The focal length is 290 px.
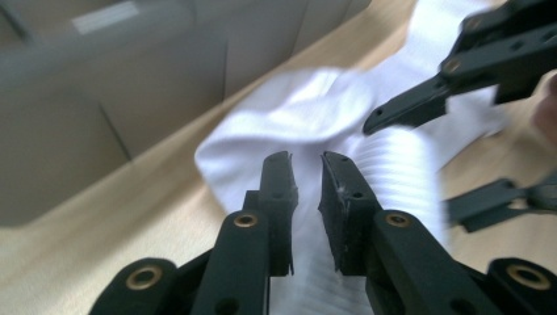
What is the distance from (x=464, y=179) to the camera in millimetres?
174

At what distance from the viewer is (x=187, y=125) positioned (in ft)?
0.51

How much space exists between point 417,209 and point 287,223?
4.0 centimetres

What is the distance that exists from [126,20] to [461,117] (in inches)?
7.99

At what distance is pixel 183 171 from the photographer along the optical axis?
0.473ft

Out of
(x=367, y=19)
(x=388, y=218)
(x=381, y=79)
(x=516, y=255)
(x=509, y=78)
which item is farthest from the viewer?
(x=367, y=19)

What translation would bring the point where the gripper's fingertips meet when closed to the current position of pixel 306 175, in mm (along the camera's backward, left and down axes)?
(-3, -2, 0)

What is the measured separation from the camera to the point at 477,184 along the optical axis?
0.17 meters

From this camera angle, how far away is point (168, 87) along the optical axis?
0.389 feet

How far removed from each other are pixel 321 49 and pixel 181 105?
0.12 m

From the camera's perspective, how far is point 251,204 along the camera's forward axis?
3.08 inches

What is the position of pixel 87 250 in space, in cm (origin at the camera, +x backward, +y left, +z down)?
(-12.0, 8.1, 3.9)

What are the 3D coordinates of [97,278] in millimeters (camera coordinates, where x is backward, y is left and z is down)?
(-116, 74, 50)

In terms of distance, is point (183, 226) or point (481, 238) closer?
point (183, 226)

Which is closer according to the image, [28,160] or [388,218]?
[388,218]

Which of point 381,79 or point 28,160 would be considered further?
point 381,79

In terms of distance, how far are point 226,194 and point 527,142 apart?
0.715 ft

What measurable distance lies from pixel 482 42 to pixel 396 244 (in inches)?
4.90

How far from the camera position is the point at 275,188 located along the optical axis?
0.08m

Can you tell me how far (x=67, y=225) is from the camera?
123 mm

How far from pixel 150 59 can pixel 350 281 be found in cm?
9.8

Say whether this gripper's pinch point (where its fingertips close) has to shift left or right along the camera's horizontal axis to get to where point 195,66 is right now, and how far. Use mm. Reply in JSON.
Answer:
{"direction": "left", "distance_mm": 45}

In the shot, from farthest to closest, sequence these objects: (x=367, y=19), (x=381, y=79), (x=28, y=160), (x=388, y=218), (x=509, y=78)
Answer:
(x=367, y=19)
(x=381, y=79)
(x=509, y=78)
(x=28, y=160)
(x=388, y=218)

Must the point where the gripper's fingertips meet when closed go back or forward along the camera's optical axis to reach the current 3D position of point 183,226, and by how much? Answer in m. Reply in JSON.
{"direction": "forward", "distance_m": 0.018}

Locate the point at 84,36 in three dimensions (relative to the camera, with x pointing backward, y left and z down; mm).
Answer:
(-72, 50, -31)

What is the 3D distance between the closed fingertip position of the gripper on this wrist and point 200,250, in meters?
0.06

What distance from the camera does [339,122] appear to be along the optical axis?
11.0cm
